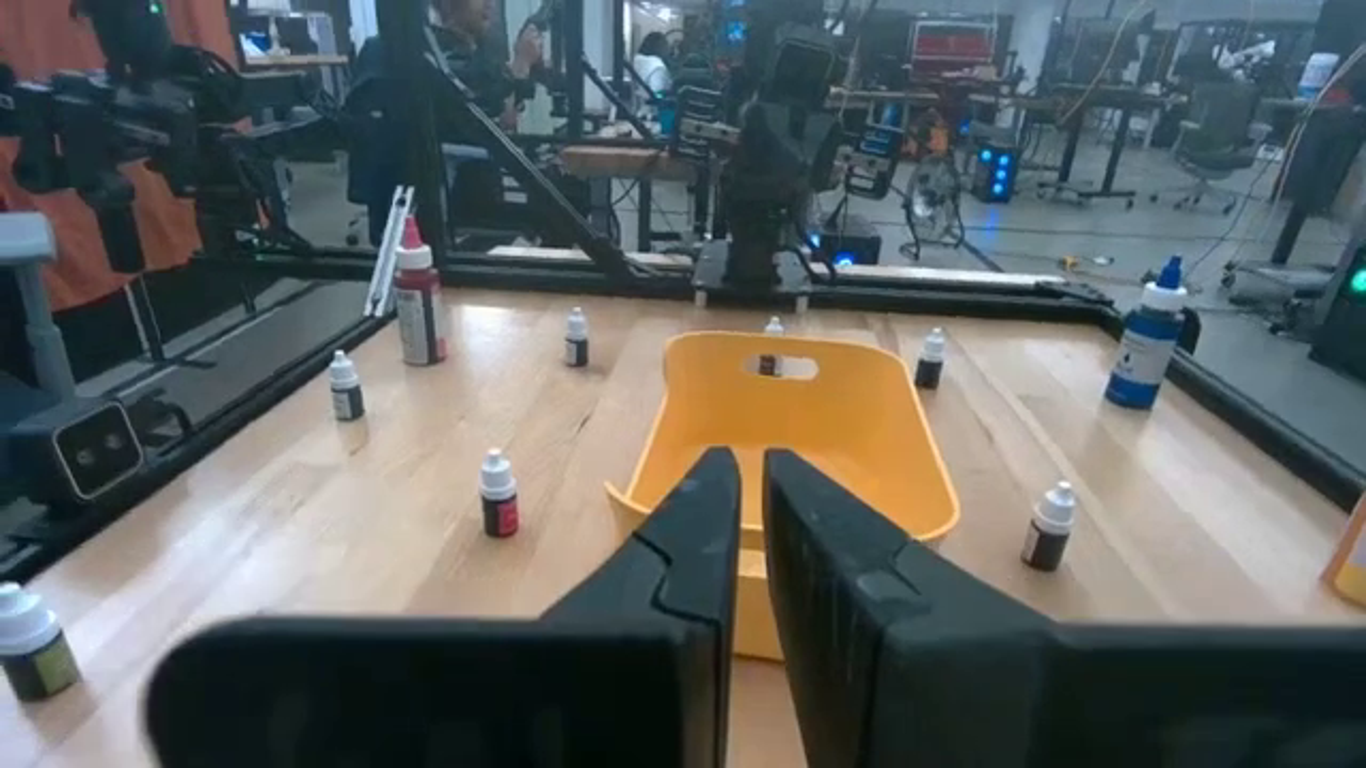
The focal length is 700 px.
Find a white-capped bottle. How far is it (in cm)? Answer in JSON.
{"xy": [348, 397], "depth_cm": 48.5}
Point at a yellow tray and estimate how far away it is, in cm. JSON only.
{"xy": [842, 414], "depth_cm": 43.9}
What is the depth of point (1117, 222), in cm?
451.7
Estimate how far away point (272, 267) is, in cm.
79.6
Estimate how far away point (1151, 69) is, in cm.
414.3
